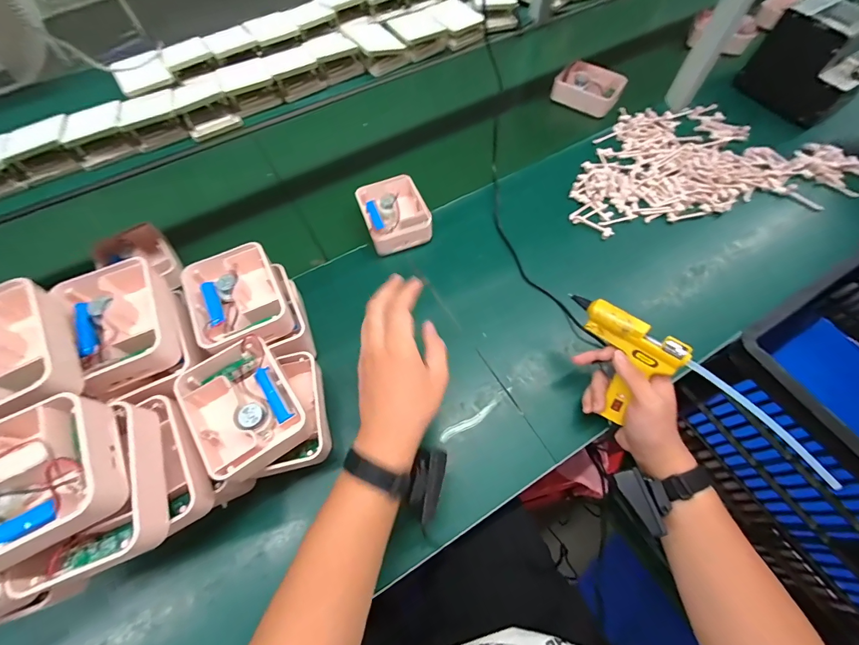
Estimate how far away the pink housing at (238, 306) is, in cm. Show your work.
Edges: (236, 246), (271, 342)
Physical size ≈ 12.6 cm
Apparent size = √((271 - 236)² + (342 - 246)²) = 102 px
Focal length ≈ 370 px
Depth = focal length · physical size / apparent size = 370 · 12.6 / 102 = 45.7 cm
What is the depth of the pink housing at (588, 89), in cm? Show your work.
Edges: (556, 76), (618, 100)
Physical size ≈ 14.4 cm
Apparent size = √((618 - 556)² + (100 - 76)²) = 66 px
Depth = focal length · physical size / apparent size = 370 · 14.4 / 66 = 80.7 cm
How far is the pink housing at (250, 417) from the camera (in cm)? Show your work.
Edges: (209, 357), (267, 465)
Physical size ≈ 13.3 cm
Apparent size = √((267 - 209)² + (465 - 357)²) = 123 px
Depth = focal length · physical size / apparent size = 370 · 13.3 / 123 = 40.0 cm
